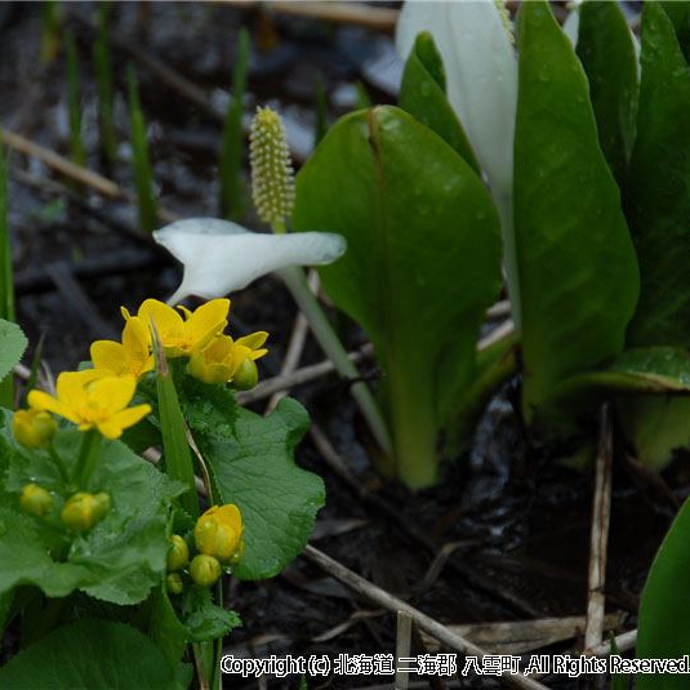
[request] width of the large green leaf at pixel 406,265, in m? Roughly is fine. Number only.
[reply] 0.10
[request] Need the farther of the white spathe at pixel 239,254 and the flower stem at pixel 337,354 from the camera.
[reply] flower stem
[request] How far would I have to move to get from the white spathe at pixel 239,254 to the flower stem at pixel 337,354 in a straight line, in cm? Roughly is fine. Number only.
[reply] 15
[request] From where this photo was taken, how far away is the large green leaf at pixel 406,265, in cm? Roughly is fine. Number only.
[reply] 87
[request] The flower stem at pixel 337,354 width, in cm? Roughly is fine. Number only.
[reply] 1
